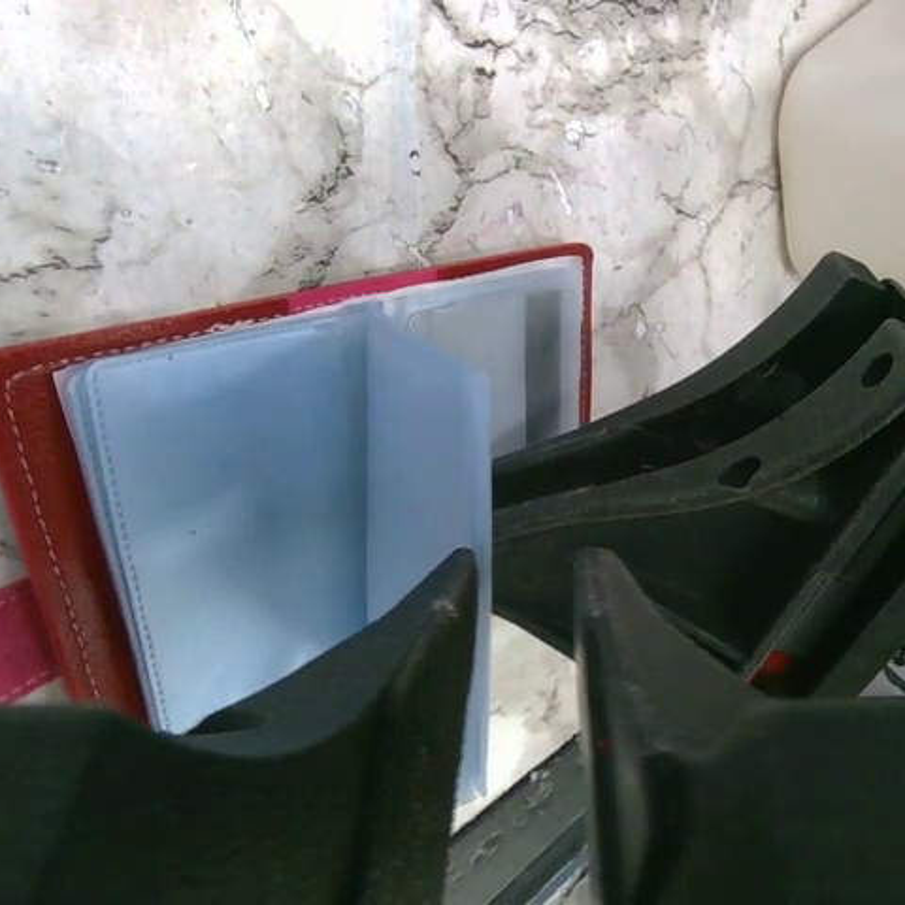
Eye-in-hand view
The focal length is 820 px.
[request] how far to the red card holder at (38, 632) from the fingertips
Give it in inches.
[reply] Estimated at 3.6 inches.
